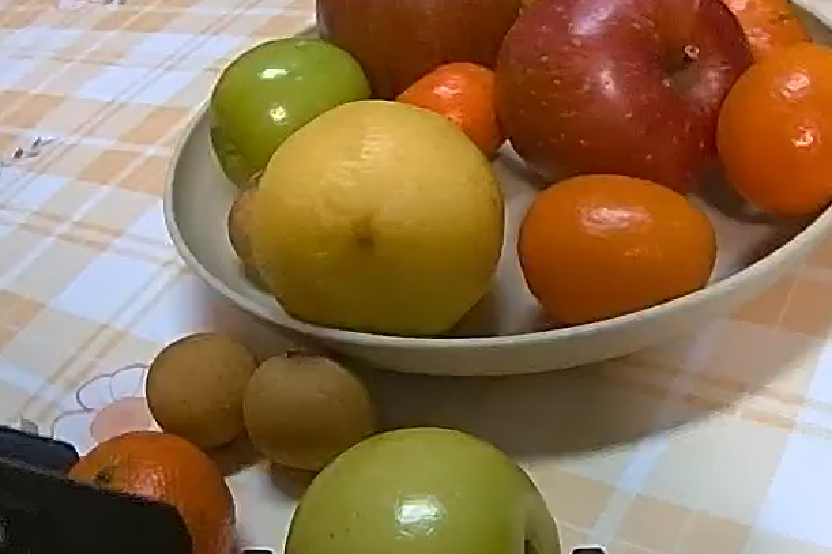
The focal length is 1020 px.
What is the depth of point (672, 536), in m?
0.190
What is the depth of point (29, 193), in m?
0.348
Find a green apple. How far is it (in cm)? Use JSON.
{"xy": [420, 549], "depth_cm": 13.0}
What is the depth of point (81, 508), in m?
0.159
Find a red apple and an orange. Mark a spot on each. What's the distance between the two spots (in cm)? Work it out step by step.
Red apple: at (617, 70), depth ≈ 22.3 cm
Orange: at (602, 248), depth ≈ 20.9 cm
Gap in the image plane ≈ 4.3 cm
Depth gap = 22.3 - 20.9 = 1.4 cm
Total distance = √(gap in the image plane² + depth gap²) = √(4.3² + 1.4²) = 4.5 cm
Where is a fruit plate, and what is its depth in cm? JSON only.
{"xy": [473, 346], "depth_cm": 20.0}
